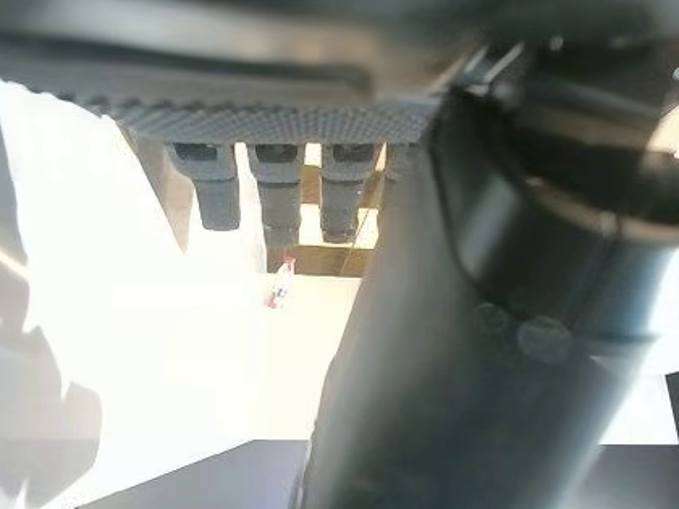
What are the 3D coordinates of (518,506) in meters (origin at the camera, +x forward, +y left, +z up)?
(0.069, -0.025, -0.036)

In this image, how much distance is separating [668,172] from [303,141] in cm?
5.3

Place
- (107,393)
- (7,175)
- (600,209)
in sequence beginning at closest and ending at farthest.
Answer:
(600,209) < (7,175) < (107,393)

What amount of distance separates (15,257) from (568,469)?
0.10 metres

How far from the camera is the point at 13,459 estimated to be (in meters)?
0.10

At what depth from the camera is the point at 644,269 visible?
0.172ft

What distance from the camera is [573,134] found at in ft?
0.18

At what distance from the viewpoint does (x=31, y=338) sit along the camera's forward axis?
106 mm

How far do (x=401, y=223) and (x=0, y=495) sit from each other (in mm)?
105

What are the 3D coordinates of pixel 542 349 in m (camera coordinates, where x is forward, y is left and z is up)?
(0.056, -0.023, -0.011)

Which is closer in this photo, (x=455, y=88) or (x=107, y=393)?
(x=455, y=88)

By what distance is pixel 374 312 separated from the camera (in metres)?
0.07

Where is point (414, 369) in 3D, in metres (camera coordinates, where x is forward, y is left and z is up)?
(0.063, -0.010, -0.015)

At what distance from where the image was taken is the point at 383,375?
6.6 cm

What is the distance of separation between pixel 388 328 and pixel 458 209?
1.9 centimetres

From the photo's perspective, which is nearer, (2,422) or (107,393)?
(2,422)

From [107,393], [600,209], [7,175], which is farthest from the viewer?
[107,393]

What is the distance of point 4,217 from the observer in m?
0.09

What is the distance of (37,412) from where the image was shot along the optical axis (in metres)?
0.11

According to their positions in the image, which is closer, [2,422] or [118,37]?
[118,37]

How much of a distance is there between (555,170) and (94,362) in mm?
129

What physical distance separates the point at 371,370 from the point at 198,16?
0.05 meters

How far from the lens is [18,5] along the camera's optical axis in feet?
0.16
